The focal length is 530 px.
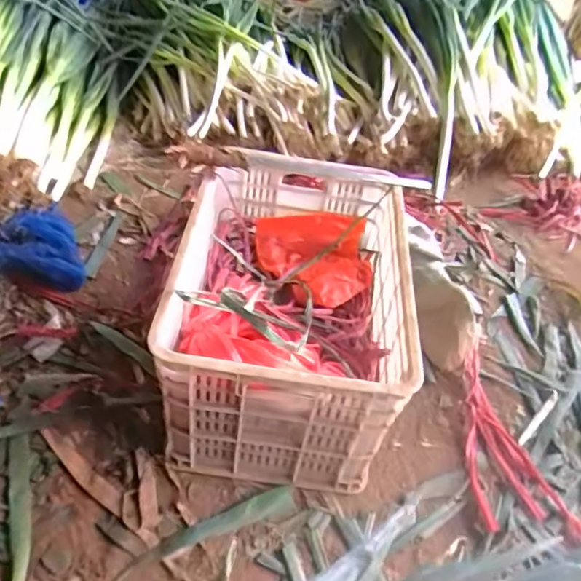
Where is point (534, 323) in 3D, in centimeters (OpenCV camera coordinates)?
(52.9, 7.2, 115.8)

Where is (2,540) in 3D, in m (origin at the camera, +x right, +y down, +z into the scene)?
(-0.412, 0.357, 0.761)

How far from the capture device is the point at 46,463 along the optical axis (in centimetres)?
85.1

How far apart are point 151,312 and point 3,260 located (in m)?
0.37

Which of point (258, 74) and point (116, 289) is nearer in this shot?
point (116, 289)

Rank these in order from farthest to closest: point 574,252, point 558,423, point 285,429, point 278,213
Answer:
point 574,252 > point 278,213 > point 558,423 > point 285,429

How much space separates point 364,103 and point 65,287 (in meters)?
0.98

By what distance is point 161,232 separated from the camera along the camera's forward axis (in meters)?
1.27

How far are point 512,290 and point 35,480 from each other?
1026mm

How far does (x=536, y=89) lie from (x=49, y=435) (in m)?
1.41

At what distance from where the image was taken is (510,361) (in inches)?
42.65

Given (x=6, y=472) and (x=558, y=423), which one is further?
(x=558, y=423)

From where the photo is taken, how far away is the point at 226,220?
108.3cm

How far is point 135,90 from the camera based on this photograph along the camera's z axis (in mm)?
1777

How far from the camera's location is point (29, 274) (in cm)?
114.3

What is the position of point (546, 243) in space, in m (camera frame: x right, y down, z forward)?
(0.616, -0.113, 1.282)

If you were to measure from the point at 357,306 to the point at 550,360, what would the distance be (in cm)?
40.4

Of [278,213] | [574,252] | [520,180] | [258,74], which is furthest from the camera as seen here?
[258,74]

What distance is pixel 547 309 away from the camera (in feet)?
3.83

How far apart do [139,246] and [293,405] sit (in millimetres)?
693

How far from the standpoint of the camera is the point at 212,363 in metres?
0.66

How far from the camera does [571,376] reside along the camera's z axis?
1.03 metres

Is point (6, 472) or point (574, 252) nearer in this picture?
point (6, 472)
